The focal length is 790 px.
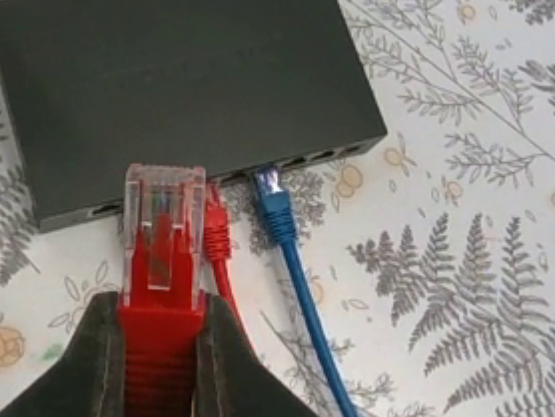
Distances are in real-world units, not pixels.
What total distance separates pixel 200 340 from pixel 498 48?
0.344m

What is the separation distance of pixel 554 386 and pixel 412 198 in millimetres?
107

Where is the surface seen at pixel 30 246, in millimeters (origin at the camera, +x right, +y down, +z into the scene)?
(-105, 16, 323)

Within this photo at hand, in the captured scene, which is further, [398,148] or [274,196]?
[398,148]

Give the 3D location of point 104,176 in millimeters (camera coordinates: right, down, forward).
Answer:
(-71, -13, 316)

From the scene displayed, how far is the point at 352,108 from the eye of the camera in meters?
0.357

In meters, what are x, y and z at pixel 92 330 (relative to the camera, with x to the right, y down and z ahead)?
(-0.028, 0.019, 0.118)

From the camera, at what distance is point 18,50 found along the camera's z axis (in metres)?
0.320

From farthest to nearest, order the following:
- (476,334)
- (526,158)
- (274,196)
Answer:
1. (526,158)
2. (476,334)
3. (274,196)

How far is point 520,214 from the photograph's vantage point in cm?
39.7

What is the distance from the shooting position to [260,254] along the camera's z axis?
352 mm

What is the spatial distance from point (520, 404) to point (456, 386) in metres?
0.032

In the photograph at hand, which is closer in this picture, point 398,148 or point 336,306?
point 336,306

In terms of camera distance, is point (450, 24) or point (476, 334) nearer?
point (476, 334)

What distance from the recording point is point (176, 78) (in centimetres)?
33.7

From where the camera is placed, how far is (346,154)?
0.373m

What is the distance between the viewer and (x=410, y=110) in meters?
0.396

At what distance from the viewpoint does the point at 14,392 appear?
30.5cm

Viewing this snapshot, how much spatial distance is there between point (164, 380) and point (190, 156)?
21.2cm

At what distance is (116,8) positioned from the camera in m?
0.337

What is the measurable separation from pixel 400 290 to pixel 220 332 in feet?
0.838

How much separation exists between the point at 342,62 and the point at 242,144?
6.4 cm

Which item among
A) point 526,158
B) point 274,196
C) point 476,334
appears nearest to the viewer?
point 274,196
